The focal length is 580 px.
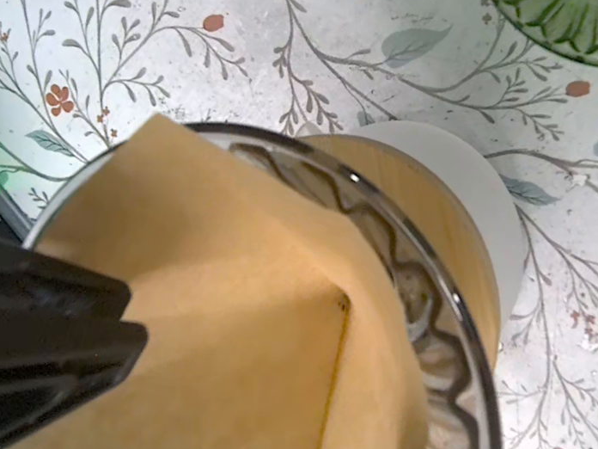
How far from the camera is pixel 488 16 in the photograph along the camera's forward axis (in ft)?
0.747

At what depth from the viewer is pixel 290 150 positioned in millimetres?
111

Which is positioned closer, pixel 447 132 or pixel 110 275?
pixel 110 275

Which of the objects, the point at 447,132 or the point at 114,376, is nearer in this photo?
the point at 114,376

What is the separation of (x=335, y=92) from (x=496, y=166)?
0.258 ft

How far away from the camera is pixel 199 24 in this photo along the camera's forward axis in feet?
0.925

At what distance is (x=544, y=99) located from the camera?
0.225 metres

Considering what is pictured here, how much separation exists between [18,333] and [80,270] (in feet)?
0.068

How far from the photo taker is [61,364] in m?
0.107

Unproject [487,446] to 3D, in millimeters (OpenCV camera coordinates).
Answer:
(33, 36, 100)

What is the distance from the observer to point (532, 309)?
9.54 inches

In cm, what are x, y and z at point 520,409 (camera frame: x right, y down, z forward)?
(9.9, 7.6, 25.2)

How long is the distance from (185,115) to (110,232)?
184 millimetres

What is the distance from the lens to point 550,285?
0.237 metres

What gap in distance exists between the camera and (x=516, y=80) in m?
0.228
